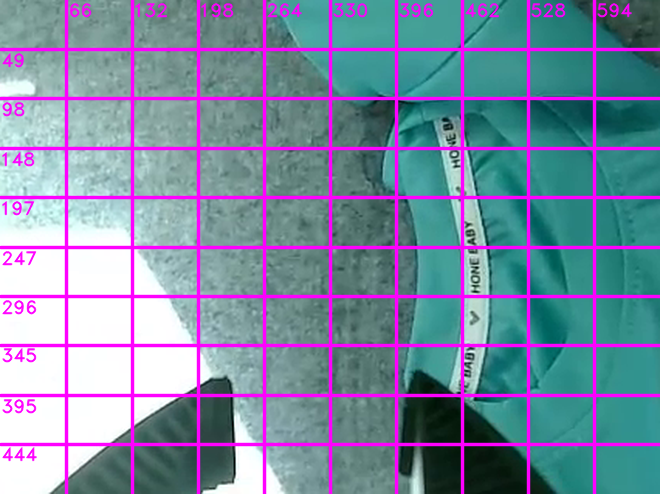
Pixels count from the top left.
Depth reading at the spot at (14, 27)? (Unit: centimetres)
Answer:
33.8 cm
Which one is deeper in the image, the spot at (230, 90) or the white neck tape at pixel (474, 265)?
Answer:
The spot at (230, 90)
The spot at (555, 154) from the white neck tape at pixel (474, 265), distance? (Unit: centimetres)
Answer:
4.8 cm
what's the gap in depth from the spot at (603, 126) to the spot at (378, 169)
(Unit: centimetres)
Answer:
4.1 cm
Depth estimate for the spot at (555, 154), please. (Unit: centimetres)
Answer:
25.6 cm
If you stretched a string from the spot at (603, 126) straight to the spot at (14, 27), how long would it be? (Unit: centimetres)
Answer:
27.0 cm
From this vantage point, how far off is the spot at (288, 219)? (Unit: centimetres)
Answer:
29.5 cm
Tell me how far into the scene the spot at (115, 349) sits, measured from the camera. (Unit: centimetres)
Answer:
30.0 cm
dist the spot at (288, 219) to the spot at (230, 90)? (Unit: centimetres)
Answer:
6.6 cm
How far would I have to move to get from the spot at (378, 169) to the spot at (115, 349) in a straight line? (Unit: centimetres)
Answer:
13.8 cm
